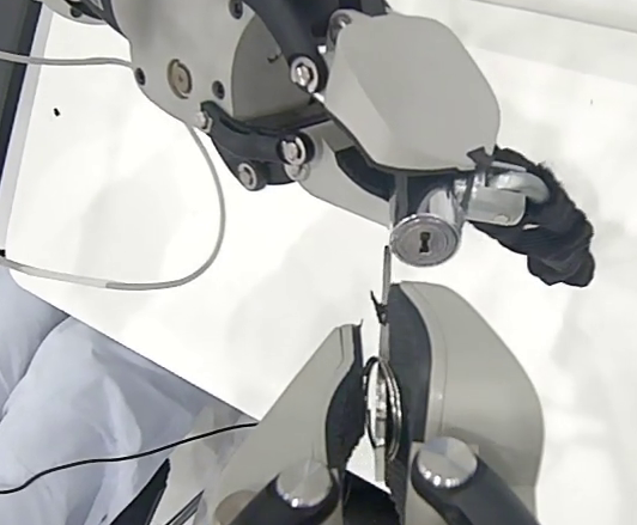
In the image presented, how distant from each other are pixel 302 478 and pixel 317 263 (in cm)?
42.4

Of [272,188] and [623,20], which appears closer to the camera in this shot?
[623,20]

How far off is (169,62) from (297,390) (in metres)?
0.15

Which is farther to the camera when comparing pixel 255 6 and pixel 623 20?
pixel 623 20

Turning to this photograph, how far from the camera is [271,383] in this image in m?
0.52

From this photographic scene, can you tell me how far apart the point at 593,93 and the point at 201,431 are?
0.64 m

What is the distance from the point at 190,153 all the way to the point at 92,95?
158 millimetres

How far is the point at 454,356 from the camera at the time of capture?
3.94 inches

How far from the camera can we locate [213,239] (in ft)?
1.86

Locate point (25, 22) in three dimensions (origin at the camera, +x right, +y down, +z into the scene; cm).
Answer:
(-48.0, -39.6, 103.7)

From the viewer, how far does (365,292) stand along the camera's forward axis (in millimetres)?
481

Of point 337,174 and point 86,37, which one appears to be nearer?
point 337,174

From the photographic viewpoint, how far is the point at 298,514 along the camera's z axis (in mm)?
78

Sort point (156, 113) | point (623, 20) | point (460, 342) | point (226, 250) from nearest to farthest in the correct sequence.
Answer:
point (460, 342)
point (623, 20)
point (226, 250)
point (156, 113)

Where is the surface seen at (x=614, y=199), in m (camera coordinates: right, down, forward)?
(0.206, -0.047, 0.382)

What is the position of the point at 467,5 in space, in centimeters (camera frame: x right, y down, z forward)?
(11.5, -20.1, 44.9)

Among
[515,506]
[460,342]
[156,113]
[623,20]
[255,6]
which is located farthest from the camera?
[156,113]

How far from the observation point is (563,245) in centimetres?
20.0

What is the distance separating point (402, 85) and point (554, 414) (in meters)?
0.32

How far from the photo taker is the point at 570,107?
40.3 centimetres

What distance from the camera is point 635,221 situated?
14.70 inches

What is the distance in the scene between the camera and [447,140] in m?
0.15

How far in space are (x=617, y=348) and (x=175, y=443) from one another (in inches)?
23.66
